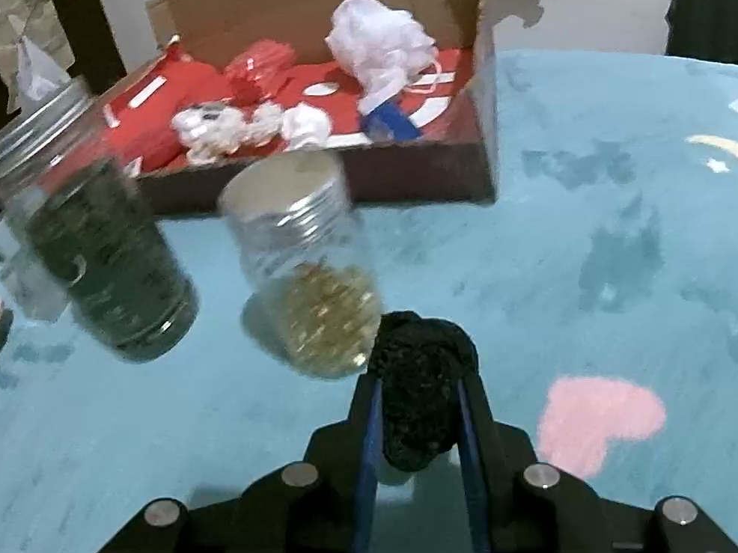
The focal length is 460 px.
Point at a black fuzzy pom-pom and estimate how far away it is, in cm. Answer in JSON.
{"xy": [421, 390], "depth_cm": 11.8}
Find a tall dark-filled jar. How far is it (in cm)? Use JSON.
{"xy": [95, 241], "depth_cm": 15.3}
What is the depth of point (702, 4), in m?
0.787
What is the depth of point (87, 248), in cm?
15.2
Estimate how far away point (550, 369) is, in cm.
16.4
